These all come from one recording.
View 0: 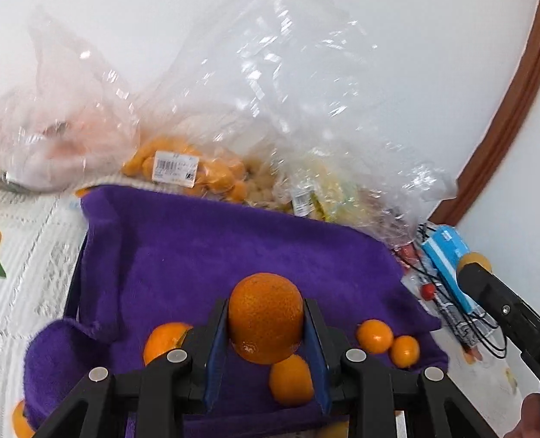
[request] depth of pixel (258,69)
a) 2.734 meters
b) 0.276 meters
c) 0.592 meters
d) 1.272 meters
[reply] b)
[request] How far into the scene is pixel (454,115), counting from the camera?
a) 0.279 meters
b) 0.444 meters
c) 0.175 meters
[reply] b)
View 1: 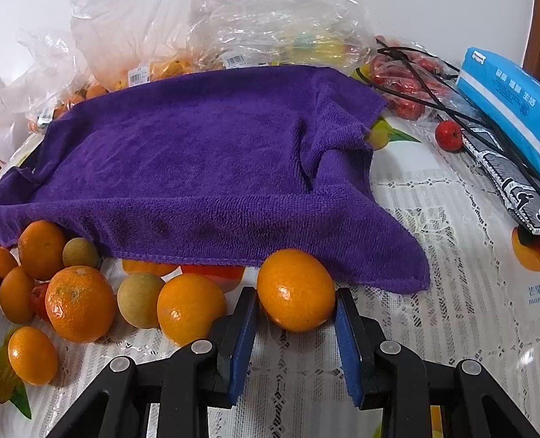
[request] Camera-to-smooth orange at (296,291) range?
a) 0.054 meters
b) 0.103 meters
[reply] b)
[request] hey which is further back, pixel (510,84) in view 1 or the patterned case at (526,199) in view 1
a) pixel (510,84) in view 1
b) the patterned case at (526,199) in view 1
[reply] a)
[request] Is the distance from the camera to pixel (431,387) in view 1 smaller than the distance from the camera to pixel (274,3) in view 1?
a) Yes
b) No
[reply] a)
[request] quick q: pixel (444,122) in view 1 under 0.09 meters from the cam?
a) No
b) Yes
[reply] a)
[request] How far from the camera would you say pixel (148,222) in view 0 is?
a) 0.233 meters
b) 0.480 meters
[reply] a)
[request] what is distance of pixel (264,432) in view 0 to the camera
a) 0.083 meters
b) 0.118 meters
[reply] b)
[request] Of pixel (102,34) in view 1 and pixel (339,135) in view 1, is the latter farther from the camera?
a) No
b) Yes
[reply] a)
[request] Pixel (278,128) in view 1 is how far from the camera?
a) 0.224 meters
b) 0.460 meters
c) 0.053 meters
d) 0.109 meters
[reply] a)
